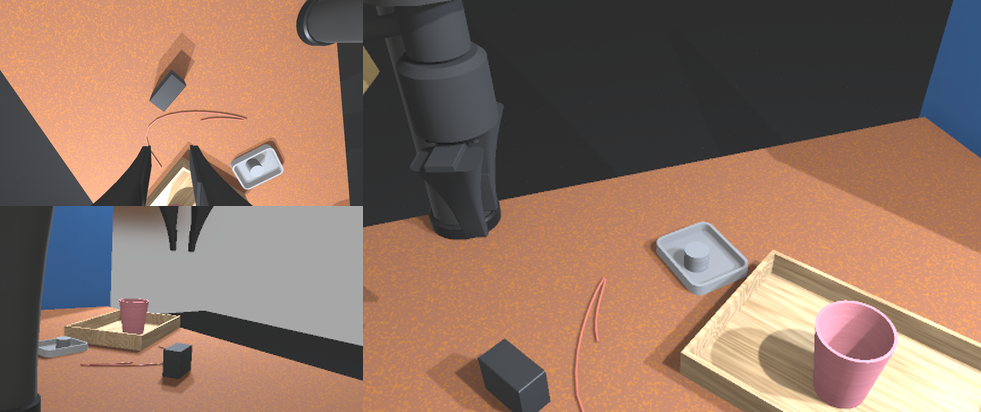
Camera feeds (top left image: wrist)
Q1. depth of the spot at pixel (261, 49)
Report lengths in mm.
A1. 318 mm

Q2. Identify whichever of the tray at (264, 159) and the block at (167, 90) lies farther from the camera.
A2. The tray

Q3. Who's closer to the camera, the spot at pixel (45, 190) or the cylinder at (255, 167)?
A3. The cylinder at (255, 167)

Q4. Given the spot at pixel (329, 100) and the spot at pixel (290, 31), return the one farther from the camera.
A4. The spot at pixel (329, 100)

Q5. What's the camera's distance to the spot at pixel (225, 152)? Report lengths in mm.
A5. 387 mm

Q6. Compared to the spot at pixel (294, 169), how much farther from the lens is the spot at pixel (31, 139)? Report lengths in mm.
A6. 839 mm

